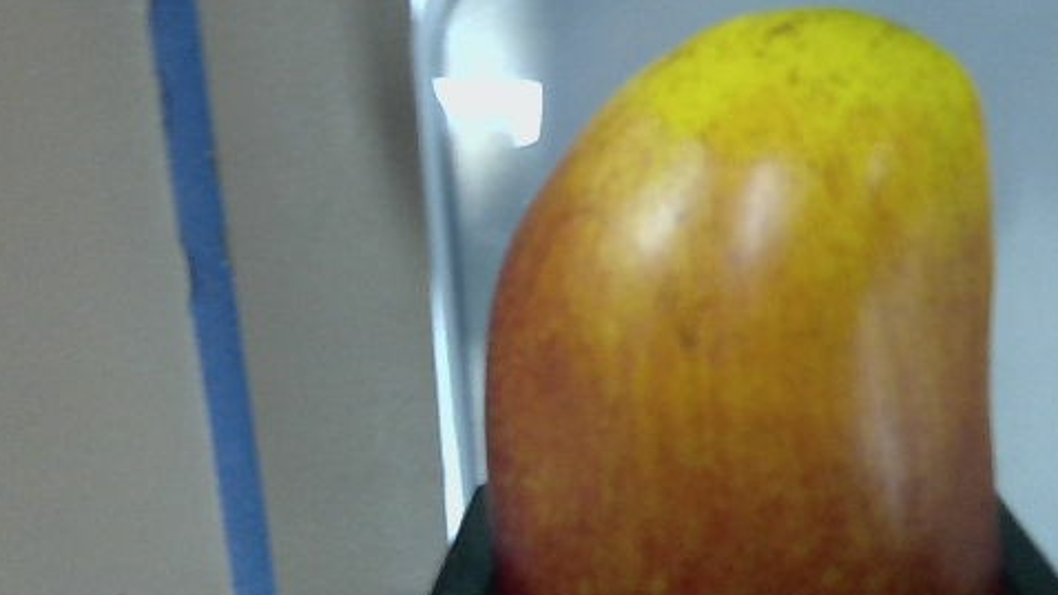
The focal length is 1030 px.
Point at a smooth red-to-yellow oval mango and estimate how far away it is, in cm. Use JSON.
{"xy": [742, 489], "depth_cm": 11.5}
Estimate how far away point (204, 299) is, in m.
0.214
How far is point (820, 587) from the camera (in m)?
0.116
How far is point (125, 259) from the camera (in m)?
0.211
